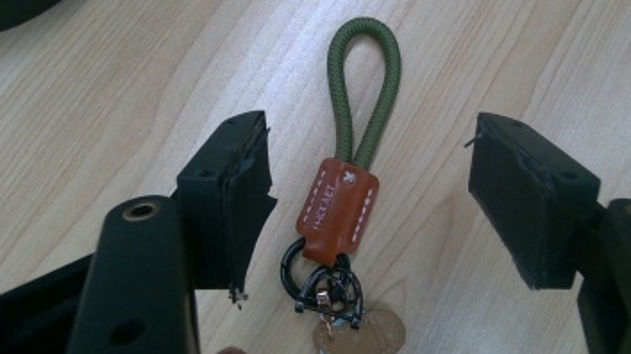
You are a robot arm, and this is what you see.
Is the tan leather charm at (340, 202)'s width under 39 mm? yes
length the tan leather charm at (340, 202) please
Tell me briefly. I'd put the tan leather charm at (340, 202) at 39 mm.
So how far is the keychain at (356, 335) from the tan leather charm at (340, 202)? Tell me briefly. I'd say 52 mm.
